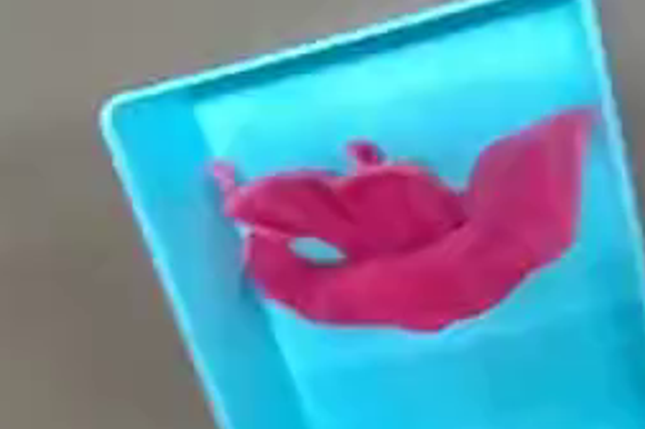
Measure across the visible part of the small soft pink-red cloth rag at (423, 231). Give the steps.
True size ≈ 20.1 cm
Endpoints: (246, 258), (579, 208)
Size in the image = √((579 − 246)² + (258 − 208)²) = 337 px
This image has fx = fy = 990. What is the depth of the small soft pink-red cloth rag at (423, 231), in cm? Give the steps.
Depth = focal length × true size / size in the image = 990 × 20.1 / 337 = 59.0 cm
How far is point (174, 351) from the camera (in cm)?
63.7
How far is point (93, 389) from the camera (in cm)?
65.2
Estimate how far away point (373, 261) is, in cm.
56.7
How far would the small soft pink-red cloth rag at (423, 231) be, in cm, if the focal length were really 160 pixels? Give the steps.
Depth = focal length × true size / size in the image = 160 × 20.1 / 337 = 9.5 cm
